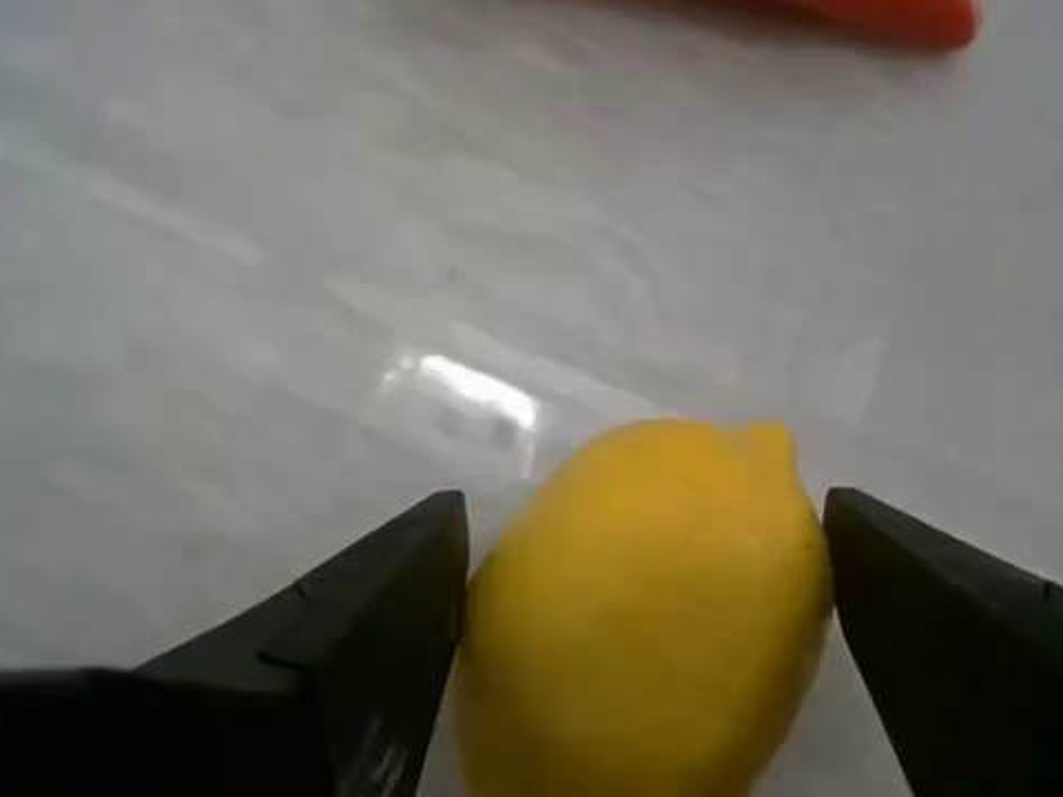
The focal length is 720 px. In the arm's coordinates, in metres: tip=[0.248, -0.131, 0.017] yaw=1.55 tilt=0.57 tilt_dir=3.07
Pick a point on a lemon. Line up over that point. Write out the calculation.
Lemon: pixel (652, 598)
Spot straight below the gripper: (648, 527)
Offset right in the picture ≈ -0.001 m
Offset up in the picture ≈ -0.010 m
Picture right, in the arm's axes = (cos(yaw), sin(yaw)) = (cos(1.55), sin(1.55)) = (0.021, 1.000)
Picture up, in the arm's axes = (-sin(yaw), cos(yaw)) = (-1.000, 0.021)
Move = offset right × picture right + offset up × picture up = -0.001 × (0.021, 1.000) + (-0.010) × (-1.000, 0.021) = (0.010, -0.001) m
Goal = tip + move = (0.248, -0.131) + (0.010, -0.001) = (0.258, -0.132) m
Length of the move = √(0.010² + (-0.001)²) = 0.010 m
Lined up already (within 0.02 m)? 0.010 < 0.02, so yes
